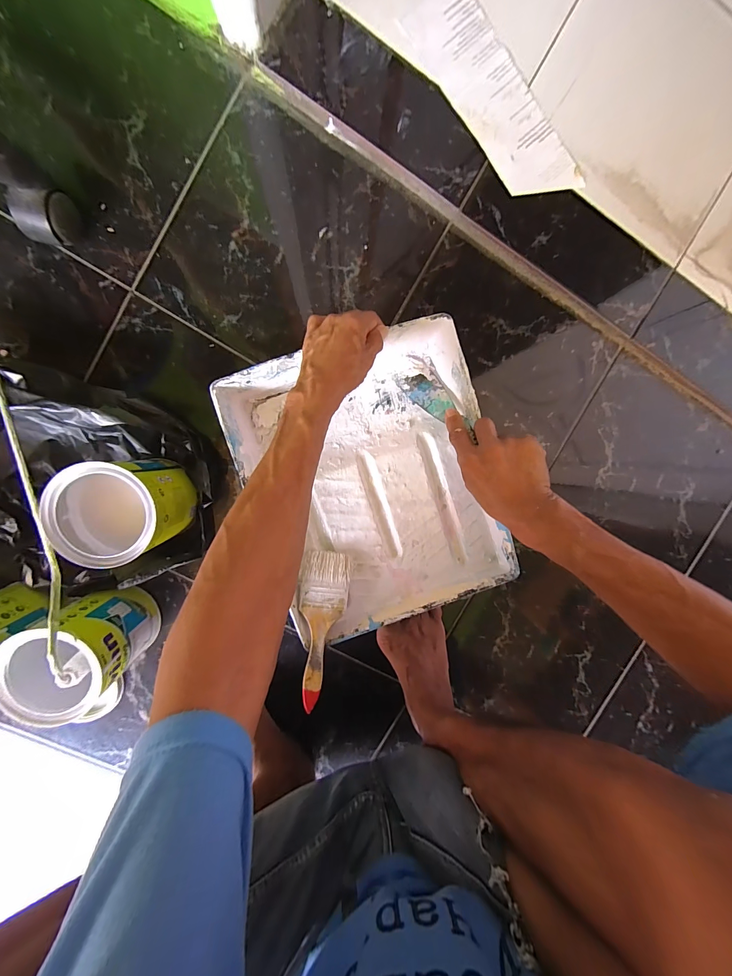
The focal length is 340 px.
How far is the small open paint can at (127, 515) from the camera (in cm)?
37.7
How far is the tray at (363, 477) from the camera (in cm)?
43.9
